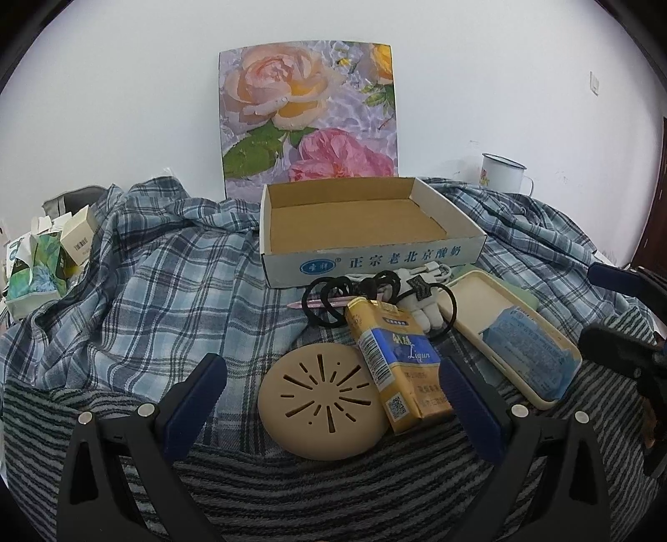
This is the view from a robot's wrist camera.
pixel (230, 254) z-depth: 283 mm
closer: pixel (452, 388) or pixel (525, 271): Pixel (452, 388)
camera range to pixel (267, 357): 164 mm
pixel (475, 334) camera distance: 173 mm
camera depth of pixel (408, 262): 244 mm
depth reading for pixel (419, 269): 242 mm
